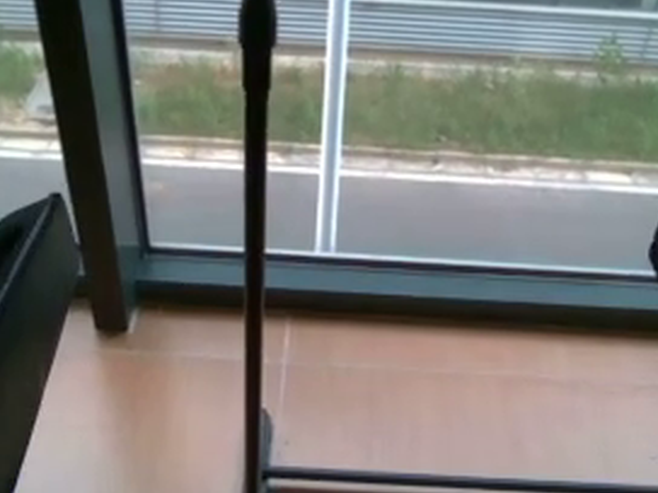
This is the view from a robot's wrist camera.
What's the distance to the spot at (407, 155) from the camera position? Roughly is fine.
1.3m

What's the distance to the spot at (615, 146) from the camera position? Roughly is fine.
1.3m

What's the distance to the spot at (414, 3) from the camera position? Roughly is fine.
1.1m

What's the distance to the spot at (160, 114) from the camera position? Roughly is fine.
1.2m

